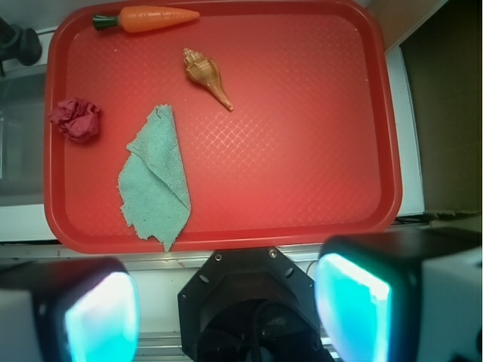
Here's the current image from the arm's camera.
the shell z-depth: 11 inches
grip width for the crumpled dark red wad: 2 inches
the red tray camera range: 11 inches
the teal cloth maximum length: 5 inches
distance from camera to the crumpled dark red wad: 10 inches
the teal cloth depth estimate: 11 inches
